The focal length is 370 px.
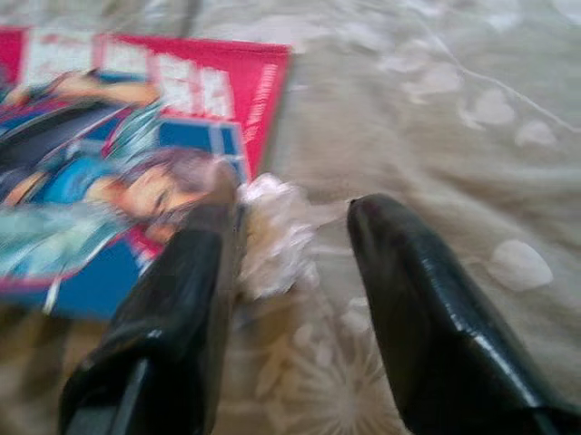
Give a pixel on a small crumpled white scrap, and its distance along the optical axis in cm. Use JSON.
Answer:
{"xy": [271, 232], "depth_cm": 13.8}

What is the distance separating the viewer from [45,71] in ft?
0.660

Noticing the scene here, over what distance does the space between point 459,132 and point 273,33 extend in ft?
0.378

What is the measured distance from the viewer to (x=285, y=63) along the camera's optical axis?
185 millimetres

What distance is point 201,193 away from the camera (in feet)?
0.513

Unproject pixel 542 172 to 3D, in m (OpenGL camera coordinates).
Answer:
(0.111, 0.018, -0.161)

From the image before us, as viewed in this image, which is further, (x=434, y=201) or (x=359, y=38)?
(x=359, y=38)

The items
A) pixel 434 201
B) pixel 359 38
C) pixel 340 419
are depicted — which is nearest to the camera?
pixel 340 419

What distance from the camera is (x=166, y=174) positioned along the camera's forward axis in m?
0.163

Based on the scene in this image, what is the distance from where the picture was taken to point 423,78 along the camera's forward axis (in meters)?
0.189

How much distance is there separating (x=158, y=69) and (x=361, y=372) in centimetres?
17.5

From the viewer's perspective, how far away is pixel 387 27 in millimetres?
204

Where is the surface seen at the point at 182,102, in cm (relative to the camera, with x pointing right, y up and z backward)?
(-5.3, 5.5, -18.1)

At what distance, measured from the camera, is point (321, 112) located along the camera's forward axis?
0.597ft

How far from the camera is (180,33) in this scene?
215 mm

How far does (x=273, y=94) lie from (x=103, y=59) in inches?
3.93

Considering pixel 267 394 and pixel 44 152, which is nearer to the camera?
pixel 267 394

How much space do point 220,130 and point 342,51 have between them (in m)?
0.084
